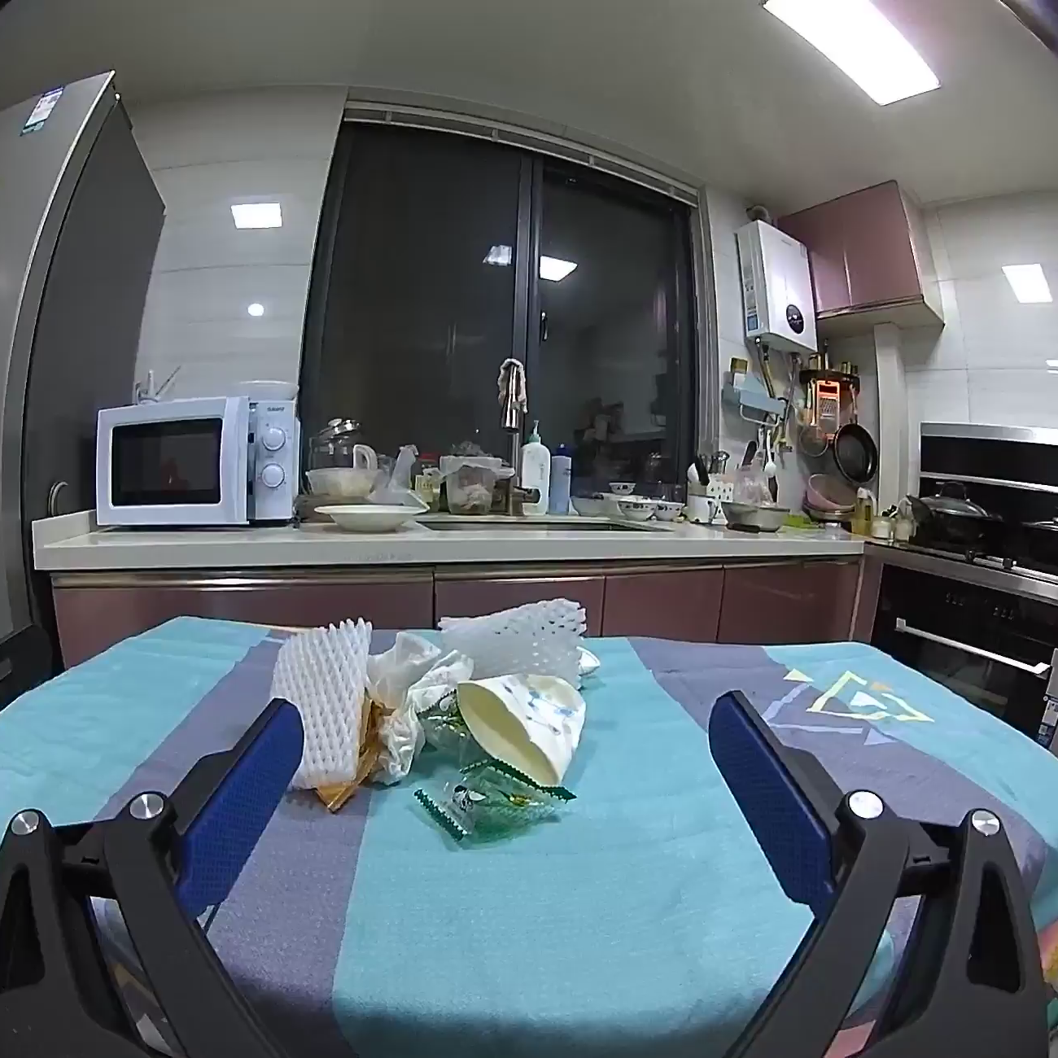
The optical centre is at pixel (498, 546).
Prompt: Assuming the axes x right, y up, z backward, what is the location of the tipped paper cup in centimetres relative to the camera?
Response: (1.4, -9.7, -29.5)

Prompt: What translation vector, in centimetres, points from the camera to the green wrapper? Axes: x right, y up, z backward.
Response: (-0.6, -13.3, -25.5)

